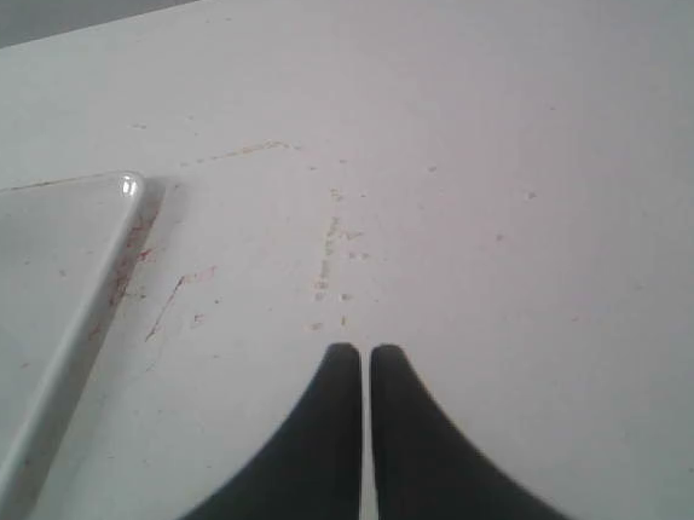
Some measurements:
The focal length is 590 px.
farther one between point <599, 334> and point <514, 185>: Point <514, 185>.
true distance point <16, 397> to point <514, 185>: 29.5 cm.
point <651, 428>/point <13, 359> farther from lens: Point <13, 359>.
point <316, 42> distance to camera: 53.6 cm.
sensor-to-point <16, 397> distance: 32.3 cm.
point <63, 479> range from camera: 28.1 cm.
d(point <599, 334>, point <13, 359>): 30.8 cm.
